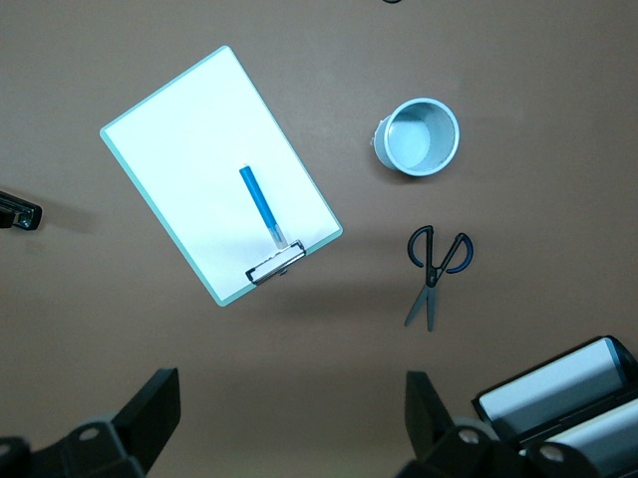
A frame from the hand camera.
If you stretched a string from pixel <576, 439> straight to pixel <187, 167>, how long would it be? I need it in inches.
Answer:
25.2in
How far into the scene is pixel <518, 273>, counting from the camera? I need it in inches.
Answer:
23.0in
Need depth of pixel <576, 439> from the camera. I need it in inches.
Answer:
19.5in
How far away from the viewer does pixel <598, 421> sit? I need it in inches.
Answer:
19.5in
